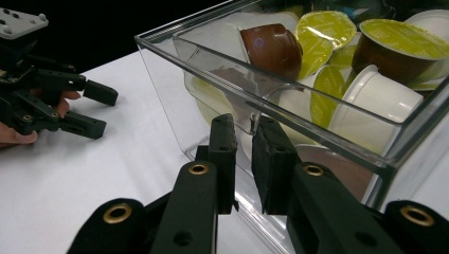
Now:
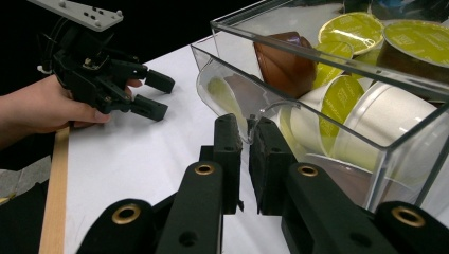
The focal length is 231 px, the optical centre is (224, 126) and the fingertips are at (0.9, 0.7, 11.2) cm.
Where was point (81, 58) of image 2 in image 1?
out of view
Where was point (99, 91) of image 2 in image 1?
[14, 109]
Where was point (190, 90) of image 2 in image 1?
[135, 102]
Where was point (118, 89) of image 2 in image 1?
[43, 105]
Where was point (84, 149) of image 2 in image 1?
[5, 174]
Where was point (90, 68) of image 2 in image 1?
[5, 81]
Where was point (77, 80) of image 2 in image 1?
out of view
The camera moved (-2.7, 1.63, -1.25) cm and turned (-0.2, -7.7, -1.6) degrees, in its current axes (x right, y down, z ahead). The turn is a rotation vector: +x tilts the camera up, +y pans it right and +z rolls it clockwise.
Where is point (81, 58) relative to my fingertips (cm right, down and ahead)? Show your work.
In image 1: out of view, so can't triangulate
Depth ≈ 26.3 cm
Right of the camera ≈ -16.5 cm
Down from the camera ≈ -7.8 cm
From the fingertips = (right, down, depth) − fingertips = (-16.5, -7.8, 26.3) − (0.9, 0.7, 11.2) = (-17.4, -8.5, 15.1) cm
Between the fingers? no
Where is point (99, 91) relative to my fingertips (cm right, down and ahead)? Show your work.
In image 1: (14, 109)
Lens distortion: small
Corrected for the turn = (14, 109) rotated by (0.2, 7.7, 1.6) degrees = (65, 105)
Parallax in x = 65 − 99 = -34 px
Pixels from centre = 65 − 224 = -159 px
Depth = (focal length × move right − pixels from centre × move ahead) ÷ parallax = (231 × (-2.7) − (-159) × (-1.25)) ÷ (-34) = (-623.7 − 198.75) ÷ (-34) = -822.45 ÷ (-34) = 24.2 cm
Right of the camera = (x − centre x) × depth ÷ focal length = (99 − 224) × 24.2 ÷ 231 = -13.1 cm
Down from the camera = (y − centre y) × depth ÷ focal length = (91 − 126) × 24.2 ÷ 231 = -3.7 cm
From the fingertips = (right, down, depth) − fingertips = (-13.1, -3.7, 24.2) − (0.9, 0.7, 11.2) = (-14.0, -4.4, 13.0) cm
Between the fingers? no
